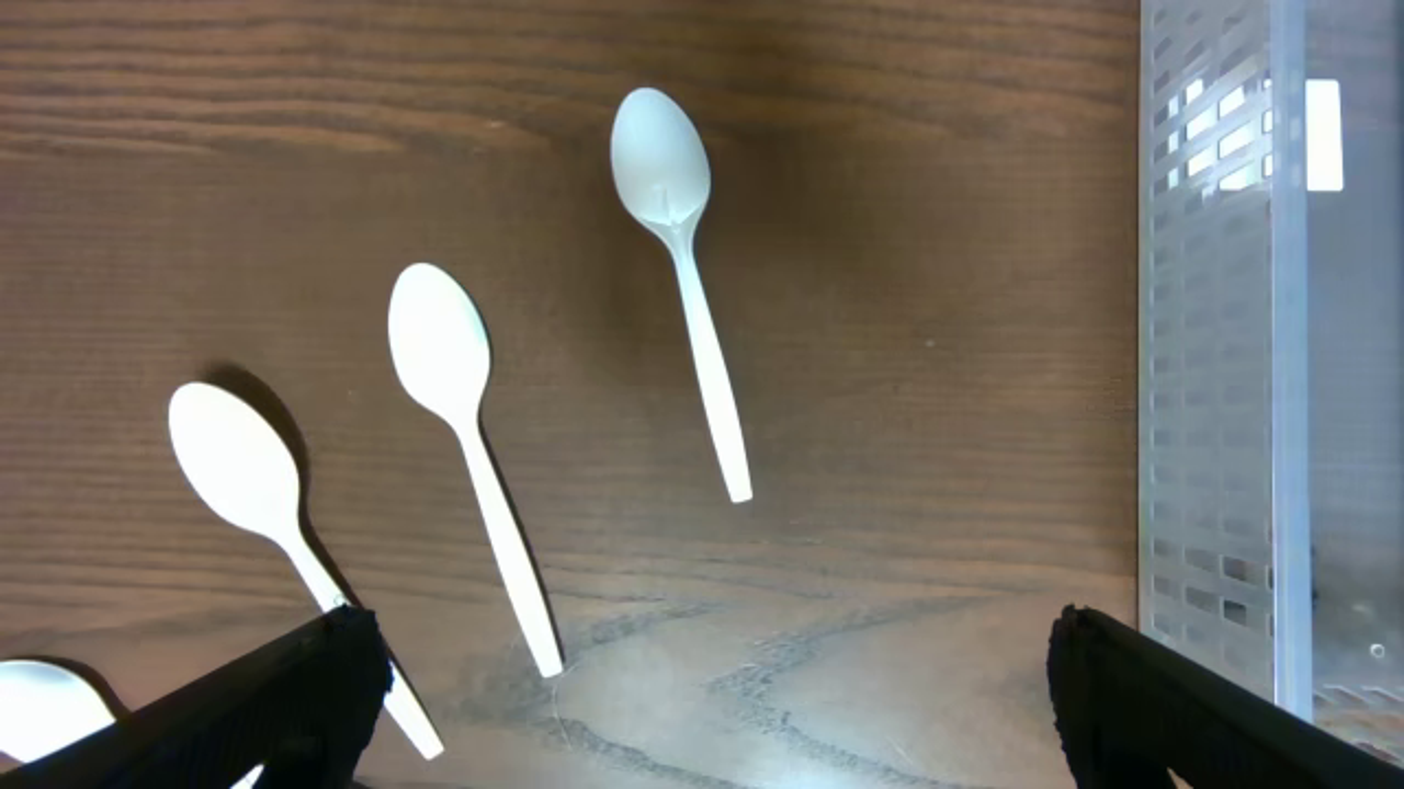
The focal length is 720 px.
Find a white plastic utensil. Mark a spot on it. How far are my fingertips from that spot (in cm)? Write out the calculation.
Where the fingertips would meet: at (700, 648), depth ≈ 9.5 cm
White plastic utensil: at (654, 143), depth ≈ 28.1 cm
Forward = object depth - fingertip depth = 28.1 - 9.5 = 18.6 cm
Right of the fingertips ≈ -2.0 cm
Down from the fingertips ≈ -13.4 cm
Total distance = √(forward² + right² + down²) = √(18.6² + (-2.0)² + (-13.4)²) = 23.0 cm
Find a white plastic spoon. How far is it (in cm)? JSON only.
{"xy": [231, 450], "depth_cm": 27.0}
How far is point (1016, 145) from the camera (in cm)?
28.2
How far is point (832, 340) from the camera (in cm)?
27.9
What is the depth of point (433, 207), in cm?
28.4
